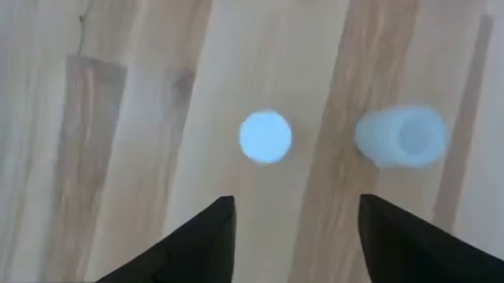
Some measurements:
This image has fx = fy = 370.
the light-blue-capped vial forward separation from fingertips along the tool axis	0.079 meters.
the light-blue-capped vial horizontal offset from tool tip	0.009 meters to the left.
